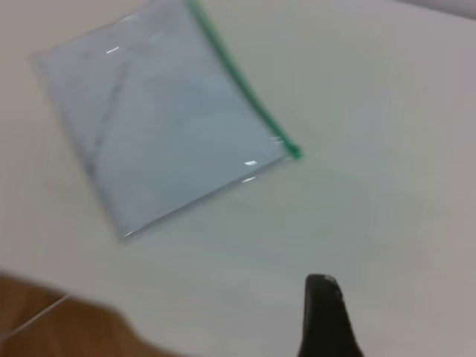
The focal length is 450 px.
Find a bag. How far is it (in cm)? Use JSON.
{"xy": [163, 120], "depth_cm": 57.9}
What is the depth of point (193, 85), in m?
0.612
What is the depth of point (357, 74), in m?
0.639
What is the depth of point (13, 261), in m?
0.477
